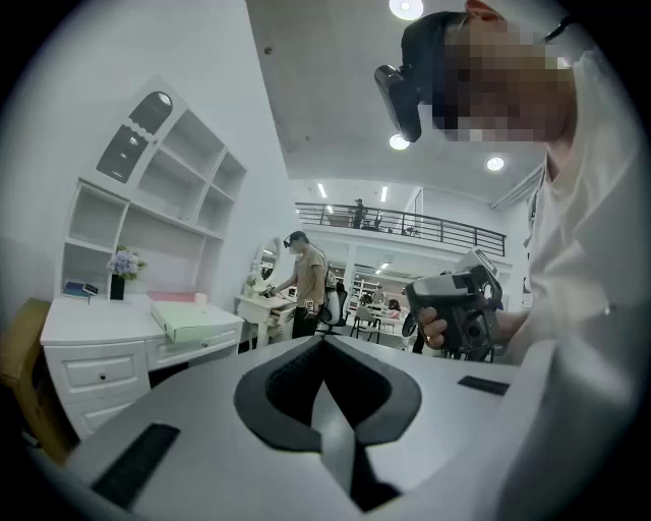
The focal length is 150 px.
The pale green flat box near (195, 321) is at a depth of 23.7in.
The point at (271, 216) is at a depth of 76.6in.
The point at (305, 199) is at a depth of 215.3in.
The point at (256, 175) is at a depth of 59.7in.
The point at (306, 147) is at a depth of 170.8in.
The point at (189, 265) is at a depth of 38.9in.
